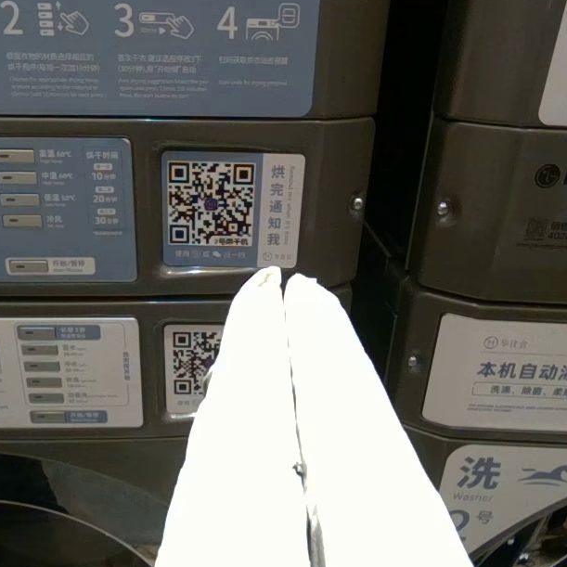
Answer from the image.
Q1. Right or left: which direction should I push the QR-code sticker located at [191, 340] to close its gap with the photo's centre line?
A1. right

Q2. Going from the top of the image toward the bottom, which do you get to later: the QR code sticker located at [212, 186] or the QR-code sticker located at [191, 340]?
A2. the QR-code sticker

